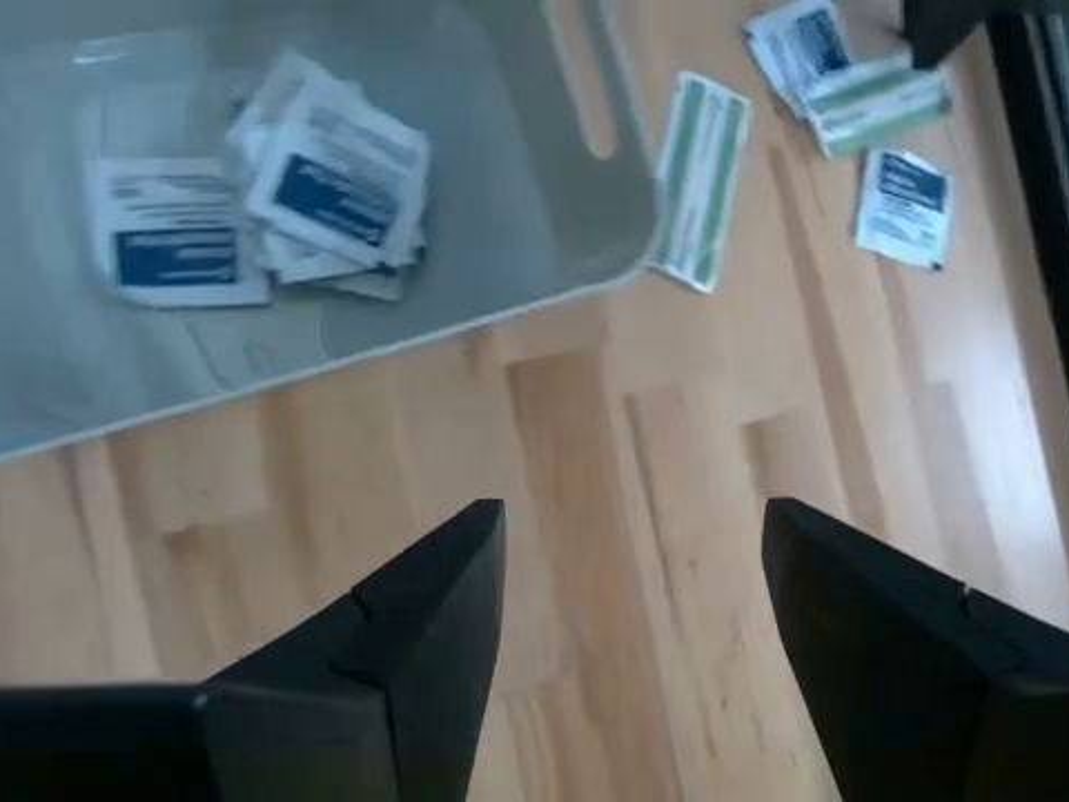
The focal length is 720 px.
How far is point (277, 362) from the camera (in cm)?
24.2
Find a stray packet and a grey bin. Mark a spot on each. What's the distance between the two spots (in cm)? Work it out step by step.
Stray packet: pixel (907, 192), depth ≈ 33.1 cm
Grey bin: pixel (12, 364), depth ≈ 22.0 cm
Gap in the image plane ≈ 33.7 cm
Depth gap = 33.1 − 22.0 = 11.1 cm
Straight-line distance = √(gap in the image plane² + depth gap²) = √(33.7² + 11.1²) = 35.5 cm
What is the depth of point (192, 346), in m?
0.234
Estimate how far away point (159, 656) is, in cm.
23.0
